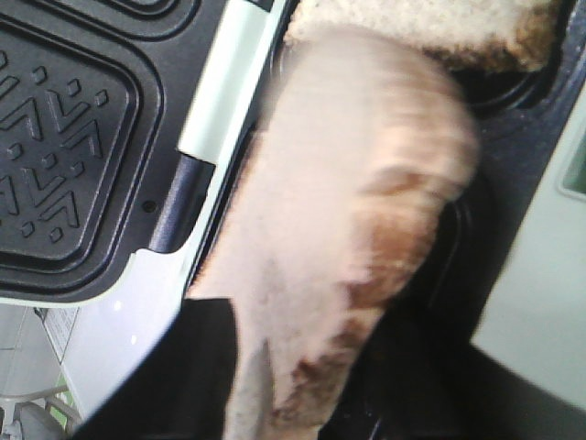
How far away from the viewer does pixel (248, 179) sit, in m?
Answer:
0.144 m
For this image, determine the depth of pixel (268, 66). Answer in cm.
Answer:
20.7 cm
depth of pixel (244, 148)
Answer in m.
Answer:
0.211 m
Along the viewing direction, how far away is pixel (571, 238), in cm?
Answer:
10.6 cm
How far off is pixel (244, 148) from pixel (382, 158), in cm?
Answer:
12.3 cm
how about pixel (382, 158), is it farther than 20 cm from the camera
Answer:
no
